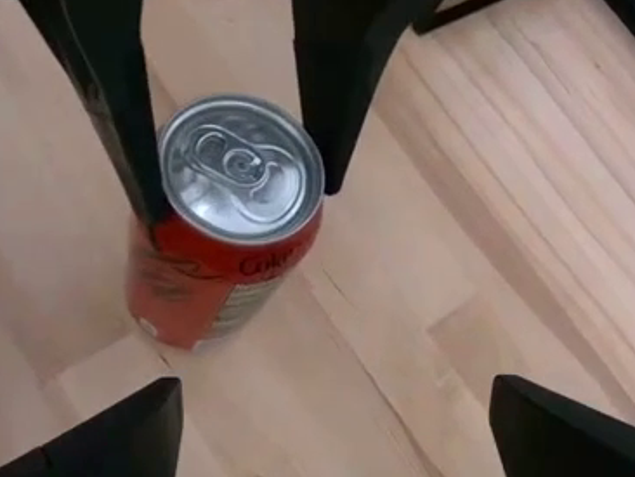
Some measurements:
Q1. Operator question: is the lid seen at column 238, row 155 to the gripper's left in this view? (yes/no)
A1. yes

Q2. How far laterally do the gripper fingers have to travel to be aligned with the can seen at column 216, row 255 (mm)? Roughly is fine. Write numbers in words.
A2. thirty-three millimetres left

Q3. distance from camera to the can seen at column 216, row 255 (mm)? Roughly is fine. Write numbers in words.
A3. one hundred seventy-five millimetres

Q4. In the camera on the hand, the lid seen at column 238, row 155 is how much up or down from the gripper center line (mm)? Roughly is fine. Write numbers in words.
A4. thirty-six millimetres up

